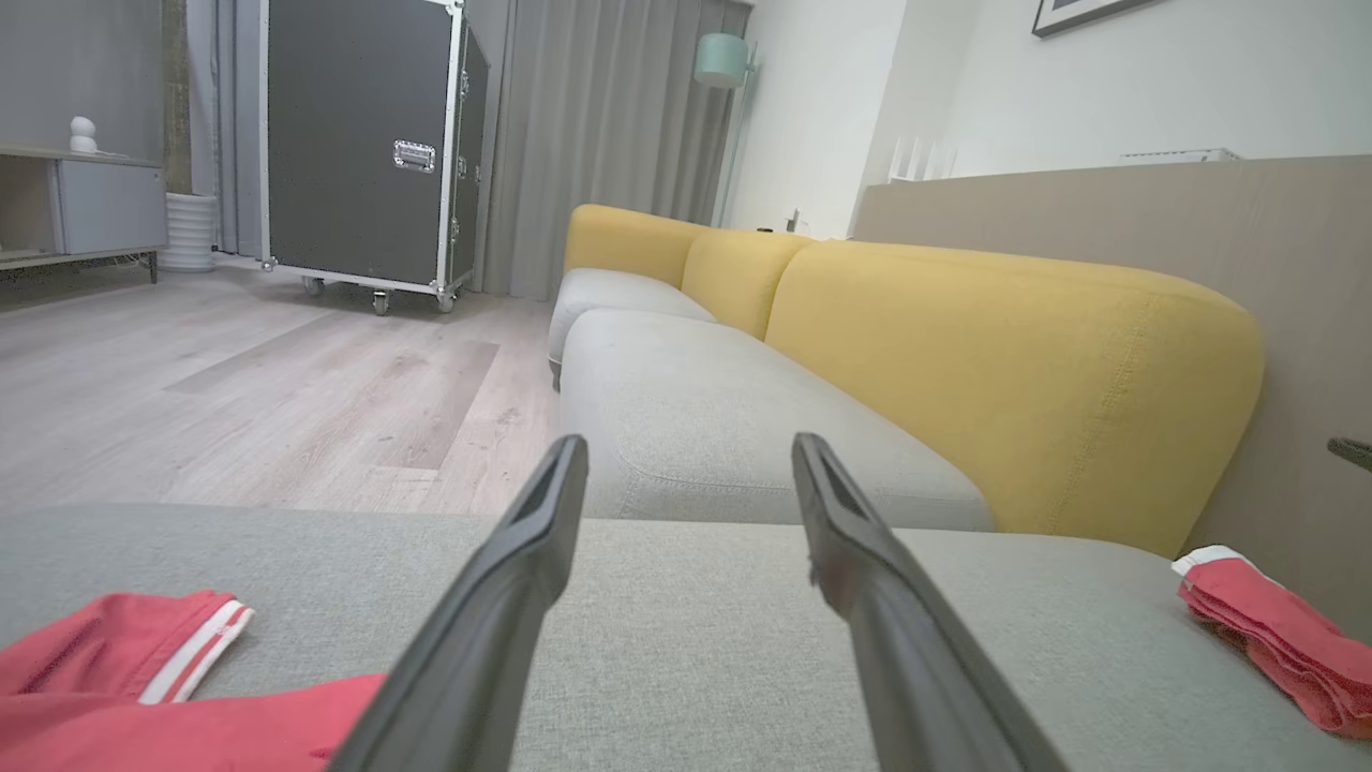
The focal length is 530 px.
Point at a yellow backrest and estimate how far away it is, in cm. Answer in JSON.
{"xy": [1064, 371], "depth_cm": 70.7}
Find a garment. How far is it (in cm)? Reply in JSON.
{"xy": [121, 695], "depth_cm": 18.5}
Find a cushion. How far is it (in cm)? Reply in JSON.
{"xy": [688, 403], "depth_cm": 76.1}
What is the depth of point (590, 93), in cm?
316.4
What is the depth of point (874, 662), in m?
0.07
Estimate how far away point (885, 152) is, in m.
1.79
